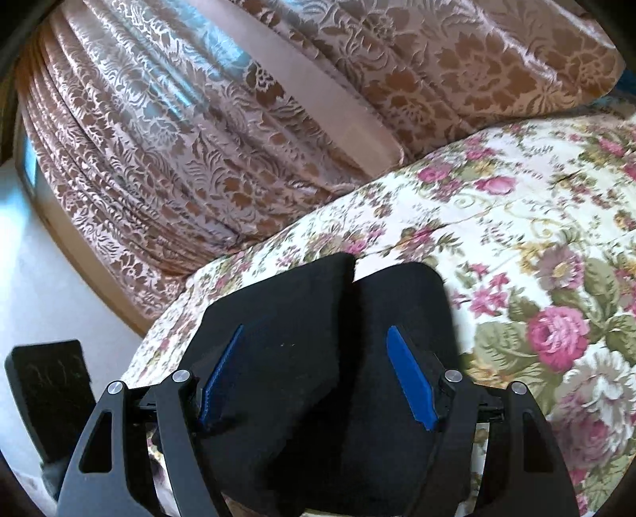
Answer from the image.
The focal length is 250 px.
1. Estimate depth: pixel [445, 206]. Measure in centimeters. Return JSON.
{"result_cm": 30.1}
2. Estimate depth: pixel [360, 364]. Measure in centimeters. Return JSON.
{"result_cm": 15.4}
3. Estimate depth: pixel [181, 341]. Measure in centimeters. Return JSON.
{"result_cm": 55.6}
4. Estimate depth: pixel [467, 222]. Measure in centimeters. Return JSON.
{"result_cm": 25.4}
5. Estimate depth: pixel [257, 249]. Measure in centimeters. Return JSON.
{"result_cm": 66.6}
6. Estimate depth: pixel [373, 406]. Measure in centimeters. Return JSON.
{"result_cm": 12.7}
